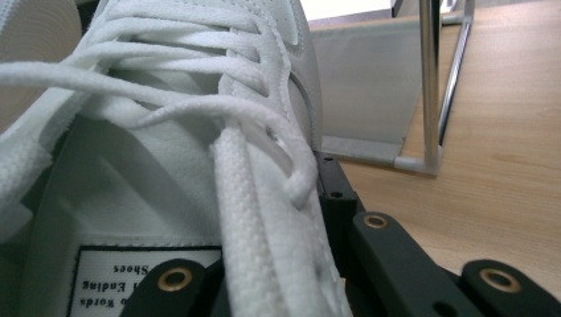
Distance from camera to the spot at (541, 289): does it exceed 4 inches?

No.

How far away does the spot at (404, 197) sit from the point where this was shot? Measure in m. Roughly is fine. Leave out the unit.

0.24

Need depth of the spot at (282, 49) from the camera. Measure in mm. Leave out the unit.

108

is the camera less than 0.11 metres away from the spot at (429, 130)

No.

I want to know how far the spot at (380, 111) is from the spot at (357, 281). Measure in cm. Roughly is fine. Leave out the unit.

27

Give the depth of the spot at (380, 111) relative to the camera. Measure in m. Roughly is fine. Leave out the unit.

0.32

